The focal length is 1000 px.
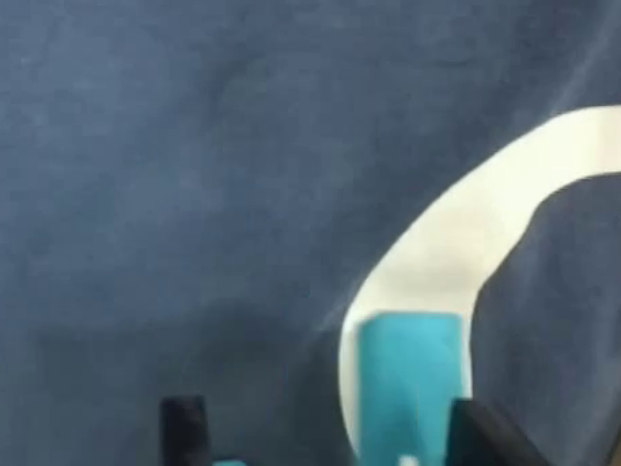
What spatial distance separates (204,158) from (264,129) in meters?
0.013

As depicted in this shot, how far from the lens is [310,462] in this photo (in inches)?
9.33

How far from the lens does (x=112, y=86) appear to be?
20.0 cm

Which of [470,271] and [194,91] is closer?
[194,91]

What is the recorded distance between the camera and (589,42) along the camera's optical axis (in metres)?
0.218

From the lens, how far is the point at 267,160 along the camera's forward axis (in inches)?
8.34

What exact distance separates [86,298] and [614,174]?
0.116 metres

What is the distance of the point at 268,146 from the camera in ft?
0.692

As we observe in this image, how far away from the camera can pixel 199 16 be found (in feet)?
0.654

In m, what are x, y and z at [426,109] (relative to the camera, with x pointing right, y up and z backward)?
(0.023, 0.025, -0.215)

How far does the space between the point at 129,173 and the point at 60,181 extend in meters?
0.014

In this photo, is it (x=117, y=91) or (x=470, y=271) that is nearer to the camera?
(x=117, y=91)

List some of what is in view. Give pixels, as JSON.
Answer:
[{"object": "peg", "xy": [409, 383]}]

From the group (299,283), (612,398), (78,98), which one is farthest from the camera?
(612,398)

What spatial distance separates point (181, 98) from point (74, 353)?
2.40 inches

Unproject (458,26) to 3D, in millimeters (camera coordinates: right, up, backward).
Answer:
(28, 41, -211)

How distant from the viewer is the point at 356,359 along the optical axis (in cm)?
22.6

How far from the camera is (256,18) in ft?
0.663
